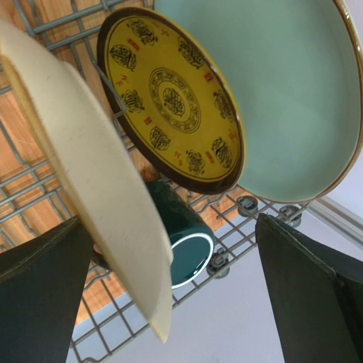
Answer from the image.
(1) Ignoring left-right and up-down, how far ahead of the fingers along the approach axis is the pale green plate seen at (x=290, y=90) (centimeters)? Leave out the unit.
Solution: 8.8
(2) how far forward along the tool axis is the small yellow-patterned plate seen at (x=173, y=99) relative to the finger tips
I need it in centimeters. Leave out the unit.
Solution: 12.0
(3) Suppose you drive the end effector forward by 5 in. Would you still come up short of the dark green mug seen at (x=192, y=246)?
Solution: no
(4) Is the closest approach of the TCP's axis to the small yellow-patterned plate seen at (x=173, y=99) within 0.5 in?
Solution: no
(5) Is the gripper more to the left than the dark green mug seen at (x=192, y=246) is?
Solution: yes
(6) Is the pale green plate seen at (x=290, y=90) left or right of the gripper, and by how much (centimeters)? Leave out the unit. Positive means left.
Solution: -7.0
